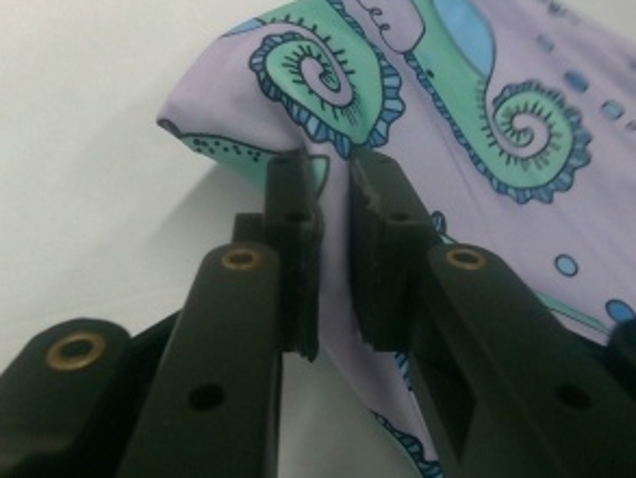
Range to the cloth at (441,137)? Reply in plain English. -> 13.2cm.
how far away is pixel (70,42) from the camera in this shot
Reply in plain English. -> About 14.5cm from the camera.
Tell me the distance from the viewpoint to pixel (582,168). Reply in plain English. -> Its depth is about 13.6cm.
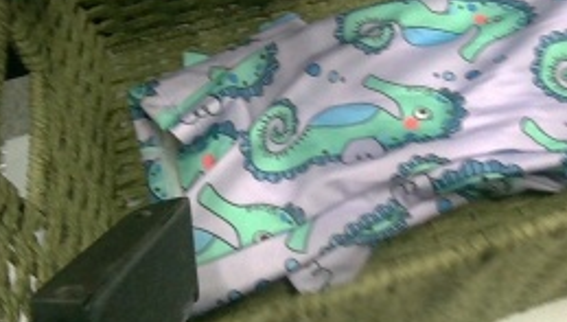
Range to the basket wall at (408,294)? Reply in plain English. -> 12.9cm.
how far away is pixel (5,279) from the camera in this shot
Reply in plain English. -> About 16.5cm from the camera.
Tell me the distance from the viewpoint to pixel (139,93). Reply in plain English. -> Its depth is about 27.0cm.
